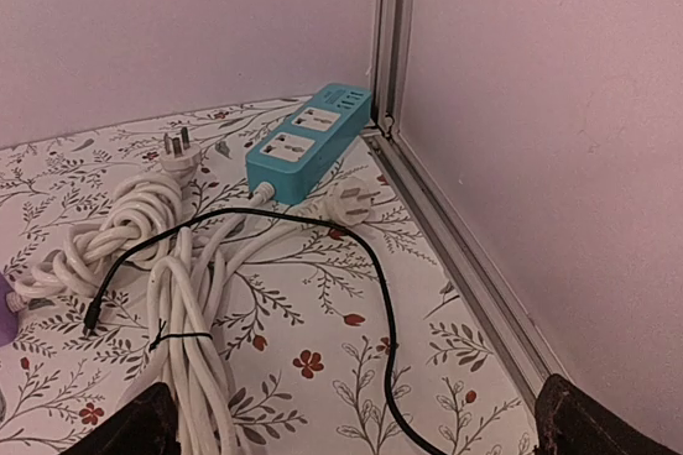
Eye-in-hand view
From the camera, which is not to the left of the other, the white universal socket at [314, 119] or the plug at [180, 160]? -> the white universal socket
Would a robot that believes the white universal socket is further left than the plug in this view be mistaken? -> yes
